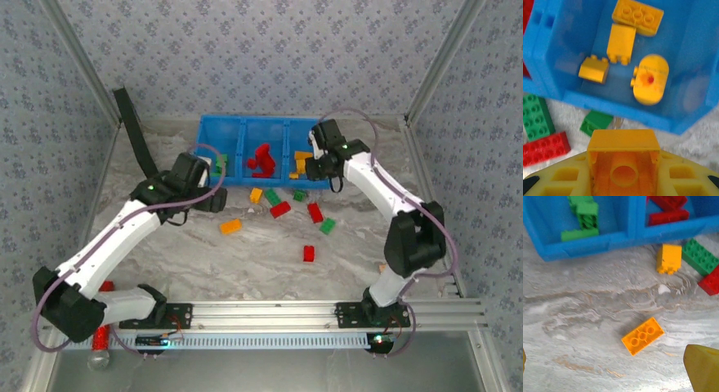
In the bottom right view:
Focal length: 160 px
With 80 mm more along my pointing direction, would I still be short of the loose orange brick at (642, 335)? yes
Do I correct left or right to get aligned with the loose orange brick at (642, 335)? right
